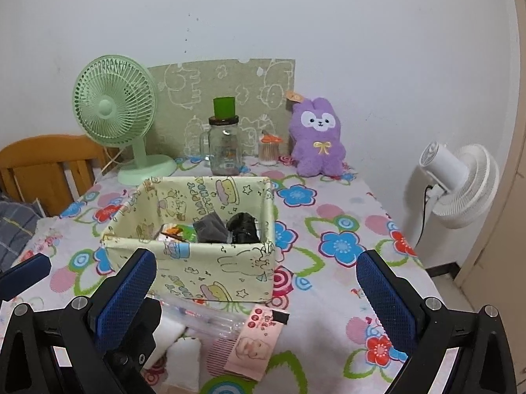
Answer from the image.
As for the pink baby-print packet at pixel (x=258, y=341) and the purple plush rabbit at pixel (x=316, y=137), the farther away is the purple plush rabbit.
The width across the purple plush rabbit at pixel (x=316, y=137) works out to thirteen centimetres.
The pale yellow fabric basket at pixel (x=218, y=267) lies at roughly twenty-four centimetres from the camera.
